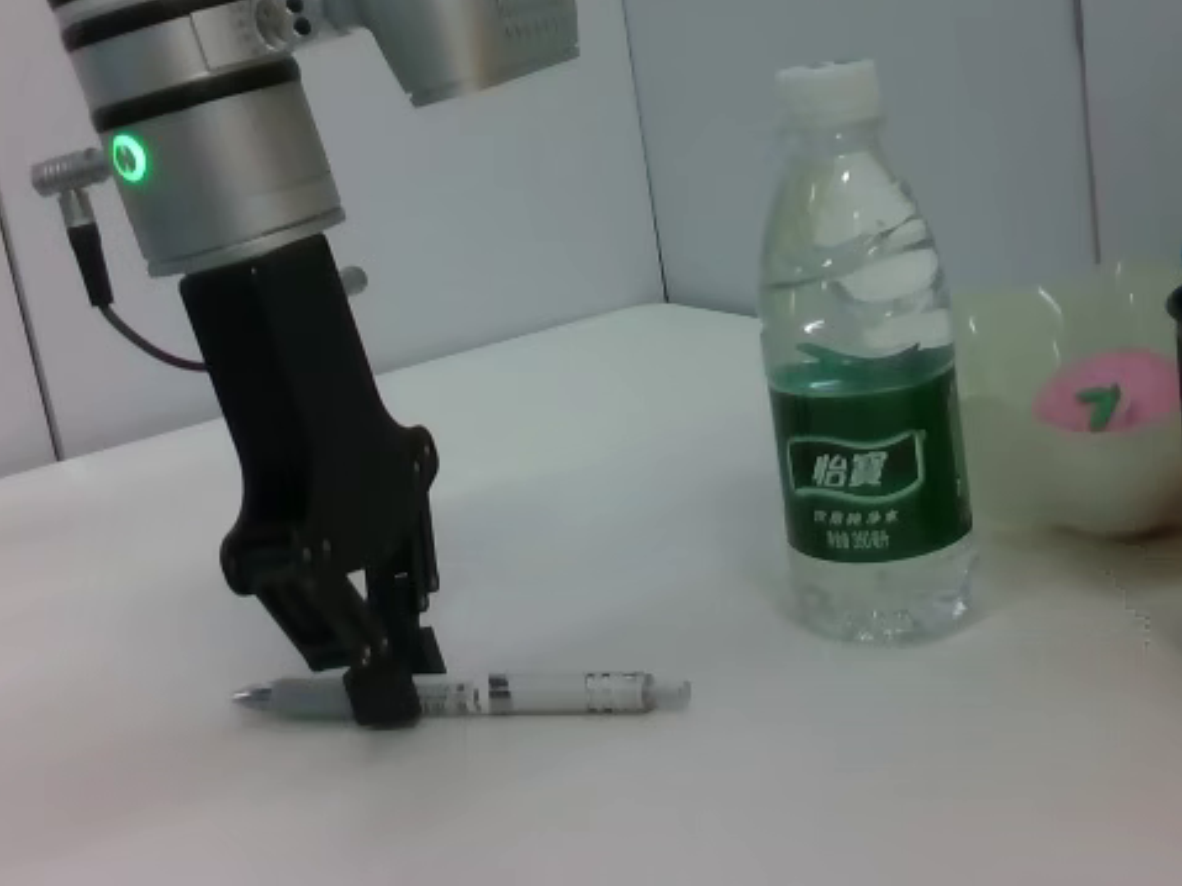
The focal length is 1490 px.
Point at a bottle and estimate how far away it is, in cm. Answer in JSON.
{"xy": [855, 299], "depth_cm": 44.1}
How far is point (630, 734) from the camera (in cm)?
42.8
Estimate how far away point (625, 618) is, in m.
0.511
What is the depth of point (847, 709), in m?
0.426
